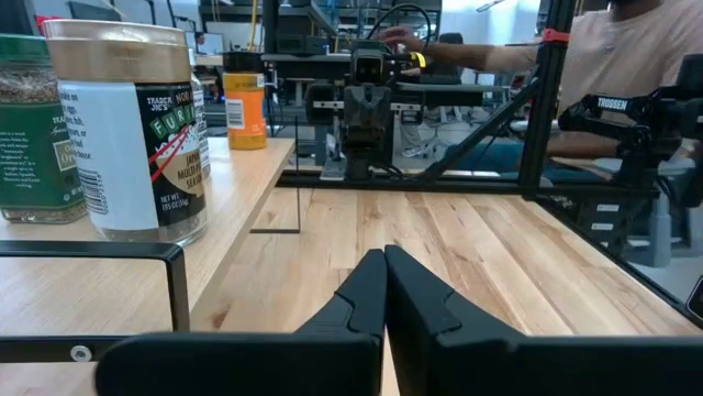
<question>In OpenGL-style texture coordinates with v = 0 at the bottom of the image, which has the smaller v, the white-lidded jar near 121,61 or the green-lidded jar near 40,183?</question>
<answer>the green-lidded jar</answer>
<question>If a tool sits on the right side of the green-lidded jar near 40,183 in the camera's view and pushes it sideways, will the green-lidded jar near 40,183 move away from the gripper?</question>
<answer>yes</answer>
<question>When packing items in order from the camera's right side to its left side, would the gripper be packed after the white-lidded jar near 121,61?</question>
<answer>no</answer>
